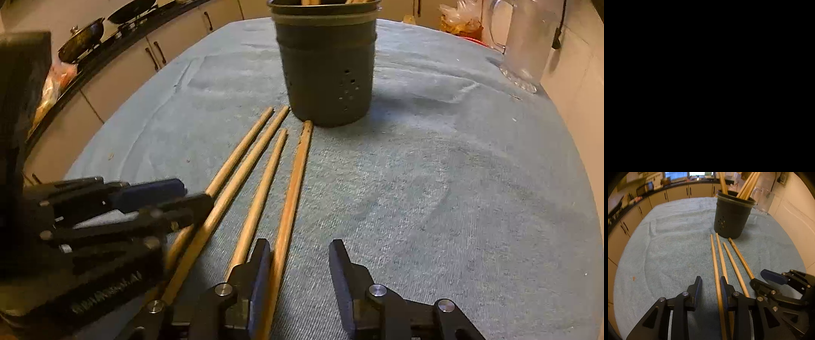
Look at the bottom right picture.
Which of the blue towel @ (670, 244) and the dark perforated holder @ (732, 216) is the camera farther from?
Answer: The blue towel
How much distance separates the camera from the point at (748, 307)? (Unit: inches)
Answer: 2.4in
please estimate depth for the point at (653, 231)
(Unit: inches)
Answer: 7.4in
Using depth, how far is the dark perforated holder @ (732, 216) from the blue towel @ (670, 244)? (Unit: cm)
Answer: 14.5cm
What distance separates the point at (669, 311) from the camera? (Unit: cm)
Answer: 6.1cm
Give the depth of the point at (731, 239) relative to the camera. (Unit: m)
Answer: 0.173m
